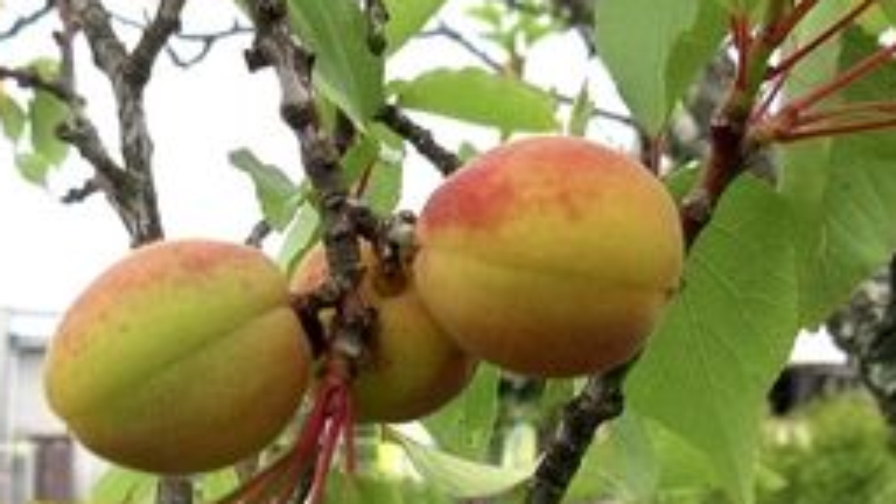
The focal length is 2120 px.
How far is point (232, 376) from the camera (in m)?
0.30
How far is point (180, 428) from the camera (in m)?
0.30
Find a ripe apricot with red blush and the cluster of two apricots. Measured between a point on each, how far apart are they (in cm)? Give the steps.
Ripe apricot with red blush: at (551, 257), depth ≈ 29.6 cm
Cluster of two apricots: at (446, 313), depth ≈ 30.5 cm
Difference across the image ≈ 1.6 cm
Depth difference = 30.5 - 29.6 = 0.9 cm
Total distance = sqrt(difference across the image^2 + depth difference^2) = sqrt(1.6^2 + 0.9^2) = 1.8 cm
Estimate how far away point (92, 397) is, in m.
0.30
